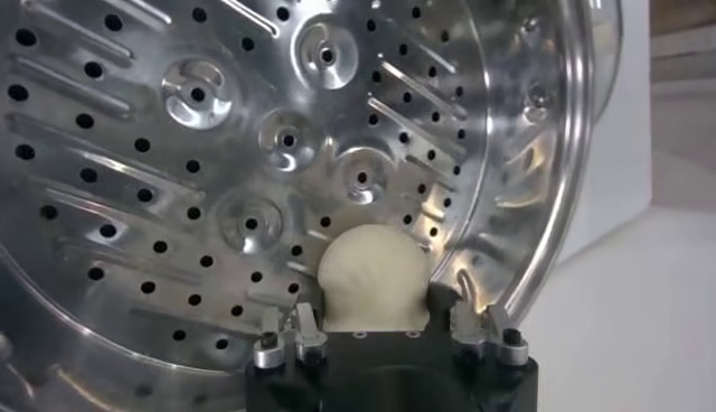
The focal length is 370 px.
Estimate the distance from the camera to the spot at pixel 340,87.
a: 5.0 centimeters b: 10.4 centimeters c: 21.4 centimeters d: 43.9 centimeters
c
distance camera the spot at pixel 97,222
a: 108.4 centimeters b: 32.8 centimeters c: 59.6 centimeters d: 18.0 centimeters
d
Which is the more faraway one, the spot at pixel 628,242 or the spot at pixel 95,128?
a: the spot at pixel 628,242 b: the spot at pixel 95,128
a
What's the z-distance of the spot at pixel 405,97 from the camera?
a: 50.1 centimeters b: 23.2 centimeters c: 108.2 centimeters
b
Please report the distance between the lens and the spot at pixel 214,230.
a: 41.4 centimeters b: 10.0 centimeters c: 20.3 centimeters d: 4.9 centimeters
c
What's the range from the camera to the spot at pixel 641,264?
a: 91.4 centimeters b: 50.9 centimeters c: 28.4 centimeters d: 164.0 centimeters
b
